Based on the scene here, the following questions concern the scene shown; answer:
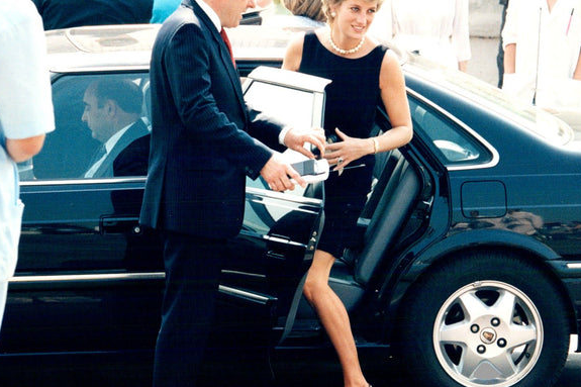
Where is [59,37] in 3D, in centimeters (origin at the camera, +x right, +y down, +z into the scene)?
(-98, -66, 990)

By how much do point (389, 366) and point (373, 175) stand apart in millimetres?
1269

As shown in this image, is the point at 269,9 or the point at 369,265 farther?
the point at 269,9

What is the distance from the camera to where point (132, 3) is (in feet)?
40.5

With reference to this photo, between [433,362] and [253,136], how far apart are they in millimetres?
1188

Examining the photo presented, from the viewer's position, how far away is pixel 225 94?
26.5ft

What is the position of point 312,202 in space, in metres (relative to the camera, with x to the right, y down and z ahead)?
(0.08, 0.03, 8.56)

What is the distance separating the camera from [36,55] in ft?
20.4

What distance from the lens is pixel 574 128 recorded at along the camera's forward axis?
9960mm

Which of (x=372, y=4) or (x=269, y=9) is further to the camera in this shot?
(x=269, y=9)

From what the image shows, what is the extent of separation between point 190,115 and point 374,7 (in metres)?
1.42

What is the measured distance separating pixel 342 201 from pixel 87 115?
1027mm

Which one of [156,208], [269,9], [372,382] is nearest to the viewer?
[156,208]

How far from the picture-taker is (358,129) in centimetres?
888

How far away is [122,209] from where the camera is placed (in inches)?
340

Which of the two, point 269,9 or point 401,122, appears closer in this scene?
point 401,122

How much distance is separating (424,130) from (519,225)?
0.56m

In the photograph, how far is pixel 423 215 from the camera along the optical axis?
29.4 feet

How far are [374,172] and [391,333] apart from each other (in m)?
1.18

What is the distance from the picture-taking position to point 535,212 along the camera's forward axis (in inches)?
349

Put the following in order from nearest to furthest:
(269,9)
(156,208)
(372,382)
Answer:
(156,208) → (372,382) → (269,9)

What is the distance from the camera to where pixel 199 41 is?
25.9ft

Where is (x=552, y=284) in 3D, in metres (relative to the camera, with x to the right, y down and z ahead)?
(1.00, 0.35, 8.95)
